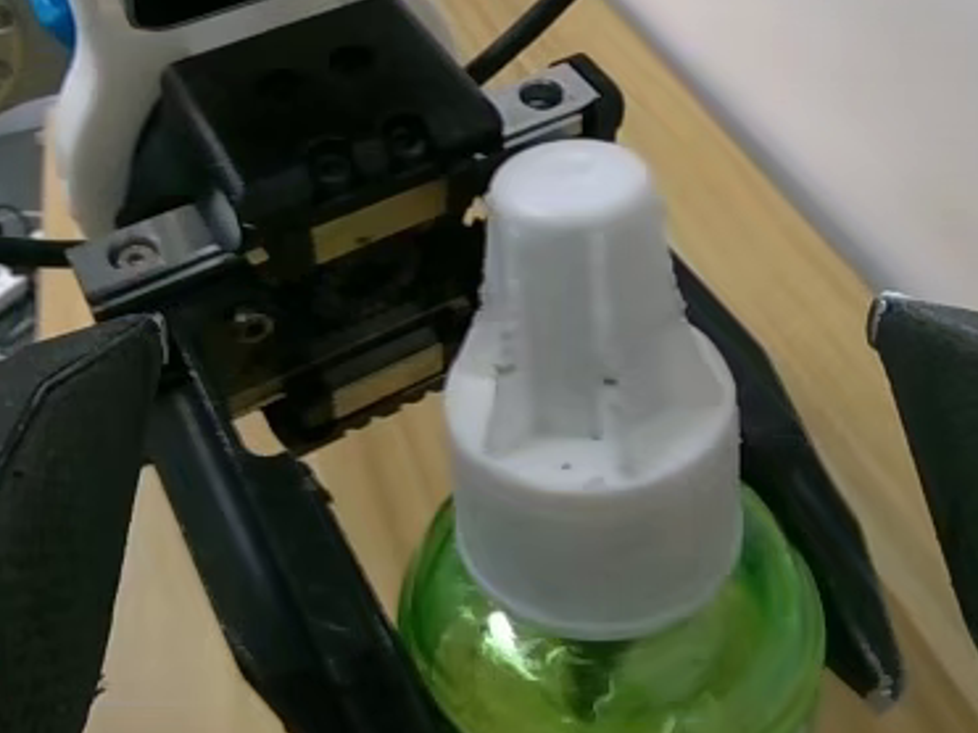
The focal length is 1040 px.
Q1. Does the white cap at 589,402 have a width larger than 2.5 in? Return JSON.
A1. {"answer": false}

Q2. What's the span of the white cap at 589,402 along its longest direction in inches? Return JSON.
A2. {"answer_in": 1.9}

